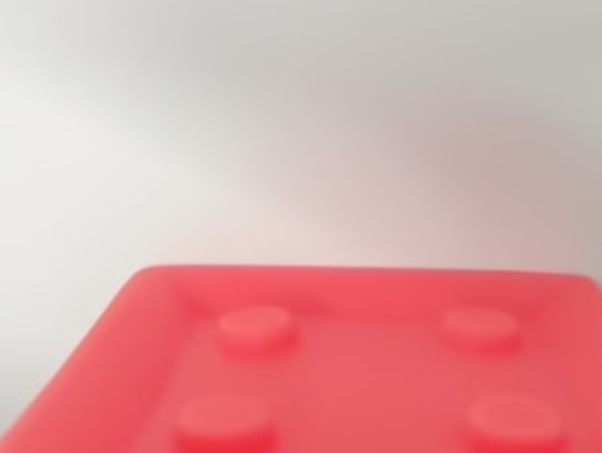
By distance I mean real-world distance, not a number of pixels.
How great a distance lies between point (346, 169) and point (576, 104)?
0.088 ft

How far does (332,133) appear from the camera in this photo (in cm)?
11.0

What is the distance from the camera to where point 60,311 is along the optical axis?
0.118m

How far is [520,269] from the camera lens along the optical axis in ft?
0.369

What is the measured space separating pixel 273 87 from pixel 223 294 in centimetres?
2.4

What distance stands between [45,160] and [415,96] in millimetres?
43

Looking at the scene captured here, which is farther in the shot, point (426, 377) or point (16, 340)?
point (16, 340)

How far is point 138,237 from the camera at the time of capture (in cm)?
11.5

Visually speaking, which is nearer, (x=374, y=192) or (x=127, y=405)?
(x=127, y=405)

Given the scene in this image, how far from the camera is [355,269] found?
111 mm

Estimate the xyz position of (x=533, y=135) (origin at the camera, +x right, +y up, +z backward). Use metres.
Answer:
(0.026, 0.010, -0.109)

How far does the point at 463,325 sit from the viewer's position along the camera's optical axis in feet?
0.326

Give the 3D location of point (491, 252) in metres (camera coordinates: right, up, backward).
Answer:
(0.022, -0.003, -0.112)

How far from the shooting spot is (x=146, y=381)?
9.0 centimetres

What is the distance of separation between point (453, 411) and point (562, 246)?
0.035 metres

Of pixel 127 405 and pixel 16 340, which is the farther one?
pixel 16 340

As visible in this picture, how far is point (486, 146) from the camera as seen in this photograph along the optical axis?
0.109 meters

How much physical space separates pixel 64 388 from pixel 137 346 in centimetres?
1.1

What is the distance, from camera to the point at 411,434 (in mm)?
80

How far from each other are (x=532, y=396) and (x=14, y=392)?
0.216ft

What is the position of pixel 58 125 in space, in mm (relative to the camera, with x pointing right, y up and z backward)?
(-27, 11, -113)
